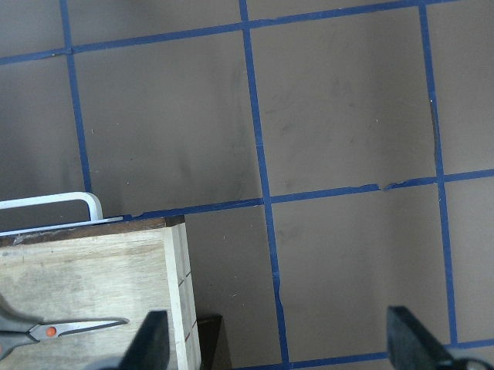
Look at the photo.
(1) The gripper should point straight at the handle near (89,198). How far must it move in each in-plane direction, in m? Format: JSON Use signs: + is left and up.
Solution: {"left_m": 0.169, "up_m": 0.026}
(2) How much more forward travel do the fingers need to be level with the handle near (89,198), in m? Format: JSON
Solution: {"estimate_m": 0.193}
